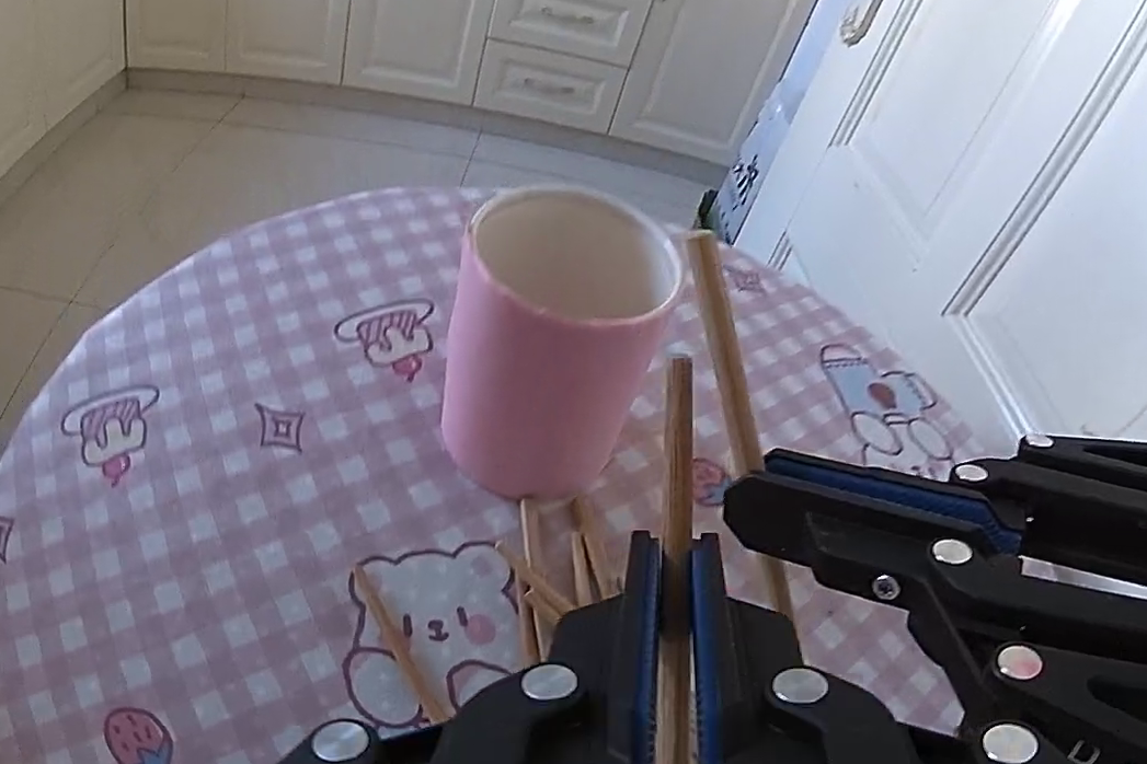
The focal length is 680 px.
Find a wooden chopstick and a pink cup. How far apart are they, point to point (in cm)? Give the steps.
Wooden chopstick: at (703, 251), depth ≈ 19.8 cm
Pink cup: at (570, 285), depth ≈ 27.2 cm
Gap across the image ≈ 5.1 cm
Depth gap = 27.2 − 19.8 = 7.4 cm
Straight-line distance = √(gap across the image² + depth gap²) = √(5.1² + 7.4²) = 9.0 cm
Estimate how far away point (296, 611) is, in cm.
21.6
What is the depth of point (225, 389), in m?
0.264
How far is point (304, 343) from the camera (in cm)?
29.8
